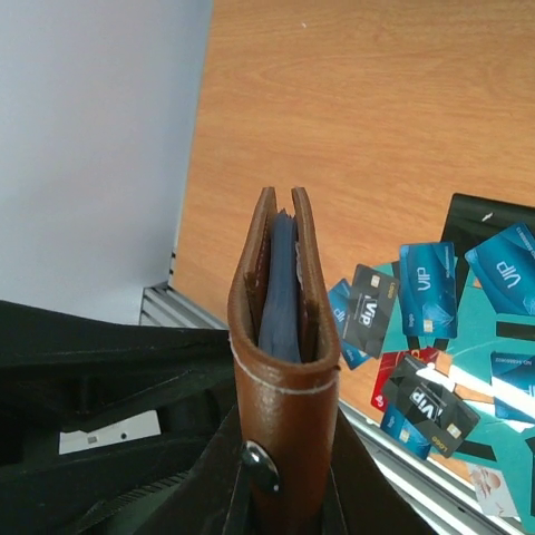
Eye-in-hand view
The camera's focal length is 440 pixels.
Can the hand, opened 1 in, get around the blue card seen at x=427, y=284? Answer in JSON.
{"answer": false}

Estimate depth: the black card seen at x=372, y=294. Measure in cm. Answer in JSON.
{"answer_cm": 44.4}

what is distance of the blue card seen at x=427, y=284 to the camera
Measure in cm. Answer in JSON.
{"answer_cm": 40.0}

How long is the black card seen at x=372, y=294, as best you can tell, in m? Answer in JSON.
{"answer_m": 0.083}

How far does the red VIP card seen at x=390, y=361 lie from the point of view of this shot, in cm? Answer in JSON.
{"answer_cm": 43.1}

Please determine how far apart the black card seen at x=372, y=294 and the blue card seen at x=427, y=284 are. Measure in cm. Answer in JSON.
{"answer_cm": 6.1}

